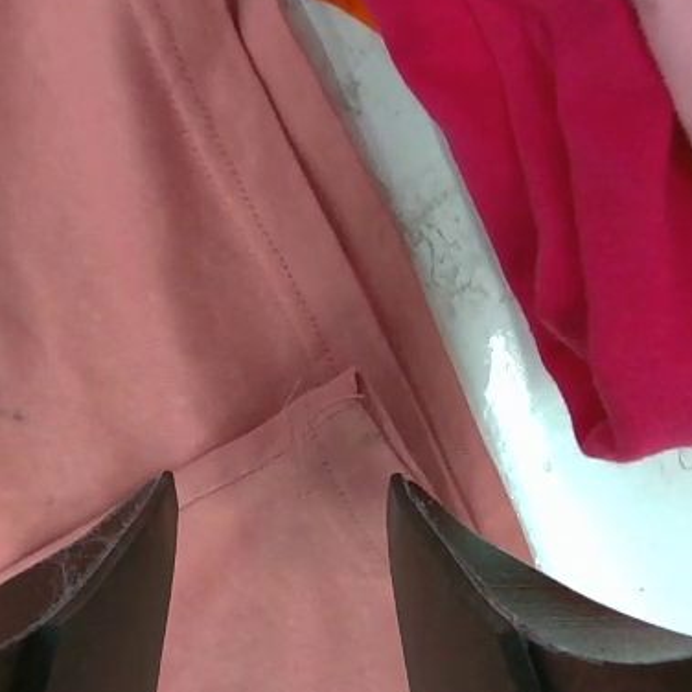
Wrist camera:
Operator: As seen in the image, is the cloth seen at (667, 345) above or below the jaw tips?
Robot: Above.
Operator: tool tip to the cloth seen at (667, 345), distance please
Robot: ~0.077 m.
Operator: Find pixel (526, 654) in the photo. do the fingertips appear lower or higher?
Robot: Higher.
